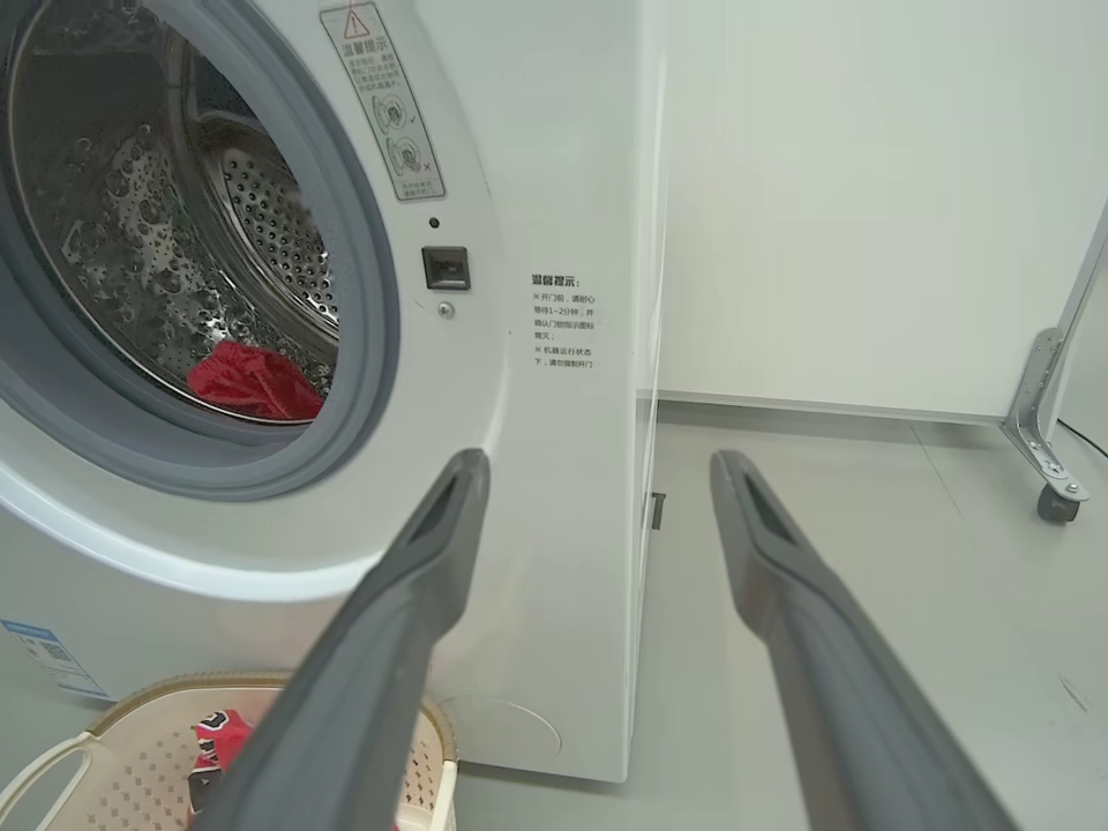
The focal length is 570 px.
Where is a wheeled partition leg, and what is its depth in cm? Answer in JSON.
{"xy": [1063, 494], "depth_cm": 72.6}
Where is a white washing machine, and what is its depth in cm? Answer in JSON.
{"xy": [334, 186], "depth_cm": 24.8}
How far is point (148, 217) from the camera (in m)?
0.53
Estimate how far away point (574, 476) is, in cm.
29.4
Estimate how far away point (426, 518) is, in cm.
8.5
